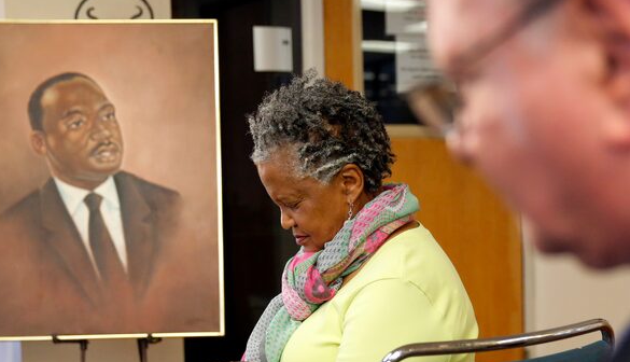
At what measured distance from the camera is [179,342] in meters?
3.47

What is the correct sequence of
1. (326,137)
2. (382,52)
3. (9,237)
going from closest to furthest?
(326,137), (9,237), (382,52)

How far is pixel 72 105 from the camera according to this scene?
3.07 m

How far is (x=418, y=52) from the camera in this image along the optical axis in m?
3.86

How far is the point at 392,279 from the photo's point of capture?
1.71m

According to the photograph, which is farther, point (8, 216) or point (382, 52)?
point (382, 52)

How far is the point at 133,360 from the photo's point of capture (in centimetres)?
340

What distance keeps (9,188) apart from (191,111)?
0.61 meters

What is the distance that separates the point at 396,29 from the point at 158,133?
1.18m

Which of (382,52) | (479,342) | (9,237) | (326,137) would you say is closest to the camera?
(479,342)

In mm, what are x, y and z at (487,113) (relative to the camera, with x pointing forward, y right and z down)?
(477, 85, -33)

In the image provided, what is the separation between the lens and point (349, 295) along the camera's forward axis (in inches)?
68.7

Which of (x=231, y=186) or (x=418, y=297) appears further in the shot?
(x=231, y=186)

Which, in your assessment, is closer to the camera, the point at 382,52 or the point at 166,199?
the point at 166,199

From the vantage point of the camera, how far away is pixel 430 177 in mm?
3957

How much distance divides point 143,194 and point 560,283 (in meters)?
2.02

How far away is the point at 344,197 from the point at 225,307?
1718 mm

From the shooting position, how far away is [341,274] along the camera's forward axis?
1854 mm

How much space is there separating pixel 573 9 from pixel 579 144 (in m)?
0.06

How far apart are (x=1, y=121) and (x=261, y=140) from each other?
1374 millimetres

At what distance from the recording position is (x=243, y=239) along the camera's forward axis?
3.57m

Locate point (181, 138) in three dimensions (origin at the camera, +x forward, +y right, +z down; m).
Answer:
(3.11, -0.42, -0.13)

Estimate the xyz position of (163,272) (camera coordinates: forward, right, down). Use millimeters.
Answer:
(3068, -476, 285)
